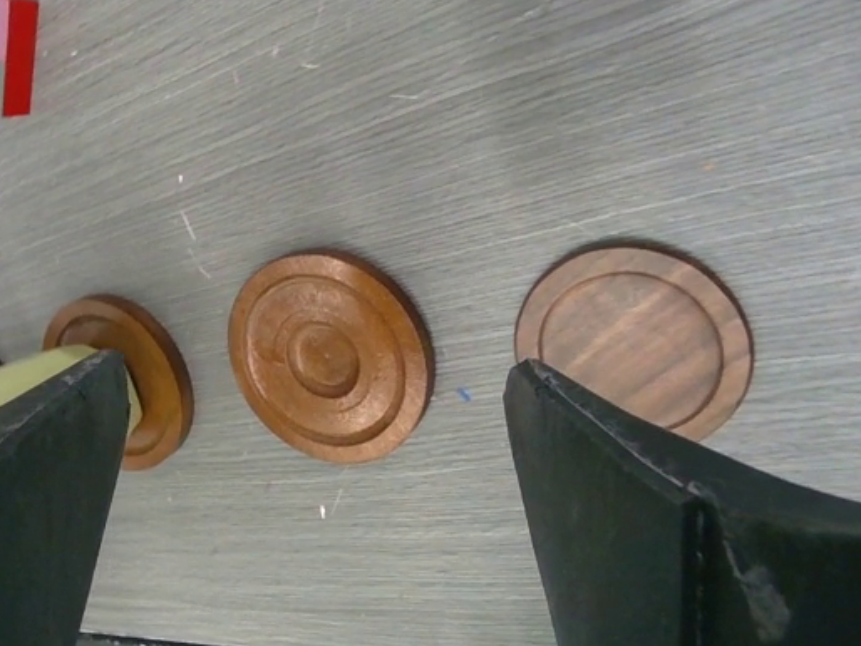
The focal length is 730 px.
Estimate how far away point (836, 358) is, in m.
0.262
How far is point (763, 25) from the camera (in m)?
0.245
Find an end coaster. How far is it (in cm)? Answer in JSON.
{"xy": [632, 322], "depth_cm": 28.6}
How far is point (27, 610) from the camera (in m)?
0.100
